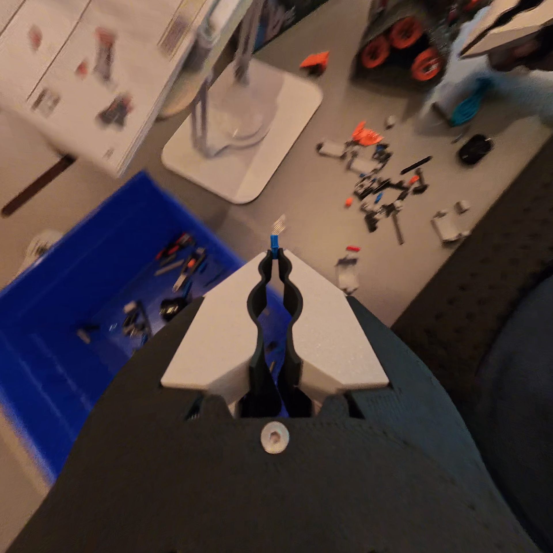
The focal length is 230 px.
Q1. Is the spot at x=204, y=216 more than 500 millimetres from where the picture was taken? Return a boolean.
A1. false

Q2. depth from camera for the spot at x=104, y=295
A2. 289 millimetres

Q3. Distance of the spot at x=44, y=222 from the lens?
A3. 337 millimetres

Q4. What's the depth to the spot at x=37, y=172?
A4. 357 millimetres

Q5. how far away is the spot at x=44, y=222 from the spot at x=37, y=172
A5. 90 millimetres

